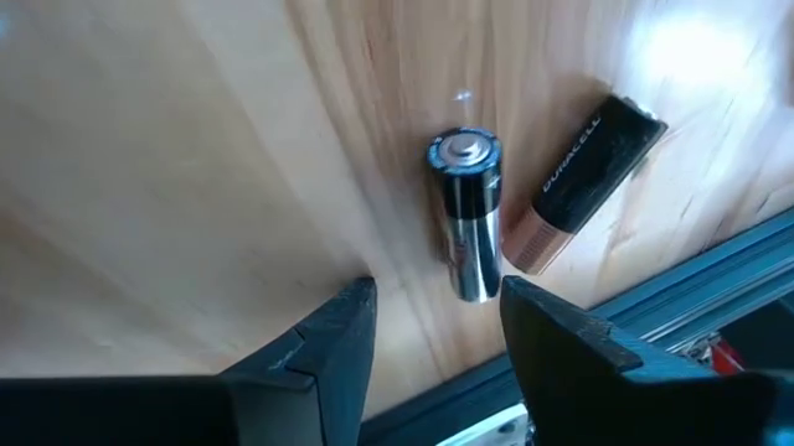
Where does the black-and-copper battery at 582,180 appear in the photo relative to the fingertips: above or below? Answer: above
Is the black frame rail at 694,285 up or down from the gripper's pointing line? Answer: down
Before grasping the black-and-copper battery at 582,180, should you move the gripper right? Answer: yes
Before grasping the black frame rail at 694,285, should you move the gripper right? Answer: yes
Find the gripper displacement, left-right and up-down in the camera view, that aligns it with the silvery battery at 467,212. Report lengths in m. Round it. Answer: 0.00 meters to the right / 0.03 meters up
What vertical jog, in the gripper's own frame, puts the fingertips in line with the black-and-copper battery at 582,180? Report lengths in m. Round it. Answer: 0.03 meters up
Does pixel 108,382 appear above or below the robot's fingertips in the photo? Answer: below
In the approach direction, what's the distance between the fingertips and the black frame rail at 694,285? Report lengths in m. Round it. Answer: 0.07 meters
